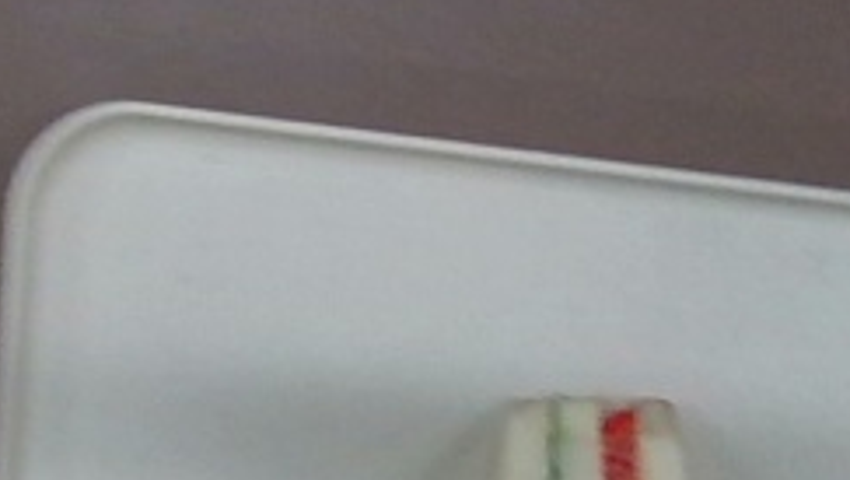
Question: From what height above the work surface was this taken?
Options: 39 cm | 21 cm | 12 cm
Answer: 39 cm

